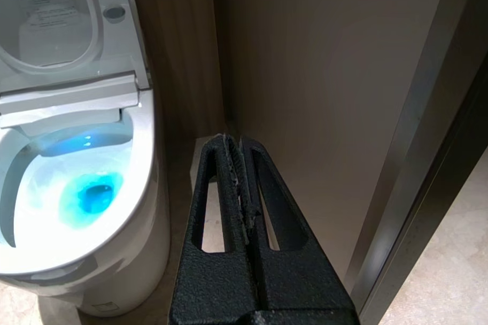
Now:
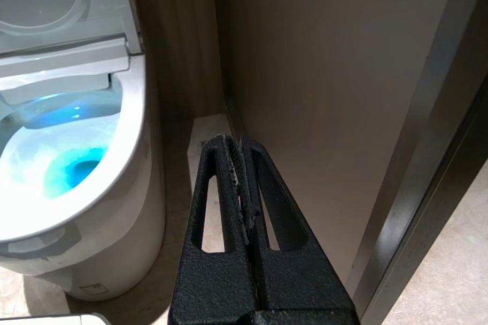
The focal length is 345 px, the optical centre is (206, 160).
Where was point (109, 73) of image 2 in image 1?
[120, 108]
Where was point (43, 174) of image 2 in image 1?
[58, 199]
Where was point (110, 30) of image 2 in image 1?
[121, 67]
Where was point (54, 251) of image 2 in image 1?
[73, 277]
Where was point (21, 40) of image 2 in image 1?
[40, 78]
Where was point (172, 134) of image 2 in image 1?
[176, 153]
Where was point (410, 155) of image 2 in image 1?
[372, 236]
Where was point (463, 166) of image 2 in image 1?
[410, 247]
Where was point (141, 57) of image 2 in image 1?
[150, 92]
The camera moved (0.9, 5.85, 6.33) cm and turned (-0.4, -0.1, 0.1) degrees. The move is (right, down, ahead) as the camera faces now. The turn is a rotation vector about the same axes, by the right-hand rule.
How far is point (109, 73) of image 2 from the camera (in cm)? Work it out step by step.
In image 1: (120, 108)
Lens distortion: small
Corrected for the turn = (120, 108) rotated by (0.4, 0.1, -0.1) degrees = (120, 106)
Disparity in y = 106 - 73 = 33 px
Pixels from centre = 106 - 160 = -54 px
Depth = (focal length * move down - pixels from centre * move ahead) / disparity = (345 * 5.85 - (-54) * 6.33) / 33 = (2018.25 - (-341.82)) / 33 = 2360.07 / 33 = 71.5 cm
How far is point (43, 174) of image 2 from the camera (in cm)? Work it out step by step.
In image 1: (58, 199)
Lens distortion: small
Corrected for the turn = (58, 199) rotated by (0.4, 0.1, -0.1) degrees = (59, 197)
Disparity in y = 197 - 174 = 23 px
Pixels from centre = 197 - 160 = 37 px
Depth = (focal length * move down - pixels from centre * move ahead) / disparity = (345 * 5.85 - 37 * 6.33) / 23 = (2018.25 - 234.21) / 23 = 1784.04 / 23 = 77.6 cm
